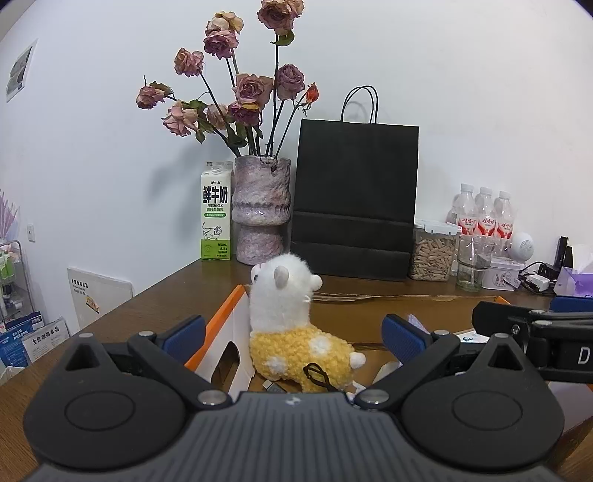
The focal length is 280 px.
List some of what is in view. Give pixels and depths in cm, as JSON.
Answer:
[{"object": "black paper bag", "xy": [356, 200], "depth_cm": 55.0}, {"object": "milk carton", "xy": [216, 211], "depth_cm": 62.2}, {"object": "open cardboard box", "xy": [222, 326], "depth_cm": 22.8}]

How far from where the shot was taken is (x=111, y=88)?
702 mm

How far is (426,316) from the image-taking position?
0.978 ft

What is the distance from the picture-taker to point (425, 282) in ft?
1.819

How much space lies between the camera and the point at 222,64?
2.070ft

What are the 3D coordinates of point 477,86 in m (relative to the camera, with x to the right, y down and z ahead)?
(0.487, -0.430, 0.521)

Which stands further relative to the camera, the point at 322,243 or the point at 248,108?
the point at 322,243

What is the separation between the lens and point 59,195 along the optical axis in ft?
2.765

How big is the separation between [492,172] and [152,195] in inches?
38.12

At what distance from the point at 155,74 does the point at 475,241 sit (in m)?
1.015

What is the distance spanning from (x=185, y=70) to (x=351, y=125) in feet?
1.226

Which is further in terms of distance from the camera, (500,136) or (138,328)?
(500,136)

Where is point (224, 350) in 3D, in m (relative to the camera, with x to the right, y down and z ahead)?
(-0.059, 0.086, 0.216)

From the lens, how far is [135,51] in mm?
657

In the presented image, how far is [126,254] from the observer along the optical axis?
0.819 m

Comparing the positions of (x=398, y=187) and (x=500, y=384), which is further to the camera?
(x=398, y=187)

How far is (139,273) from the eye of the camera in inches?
32.47

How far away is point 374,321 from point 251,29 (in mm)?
785
